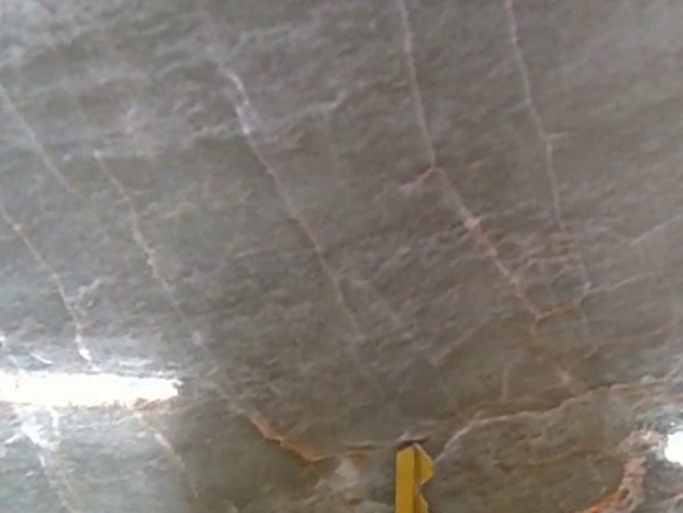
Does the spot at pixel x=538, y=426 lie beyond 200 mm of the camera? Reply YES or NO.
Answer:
NO
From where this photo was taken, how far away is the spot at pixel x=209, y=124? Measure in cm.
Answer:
7.3
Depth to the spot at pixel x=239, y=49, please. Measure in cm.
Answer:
7.1
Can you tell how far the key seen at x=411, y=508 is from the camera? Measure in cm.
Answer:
8.3
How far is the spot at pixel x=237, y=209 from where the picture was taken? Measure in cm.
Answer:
7.5
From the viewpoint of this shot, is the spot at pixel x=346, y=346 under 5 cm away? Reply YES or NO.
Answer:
NO
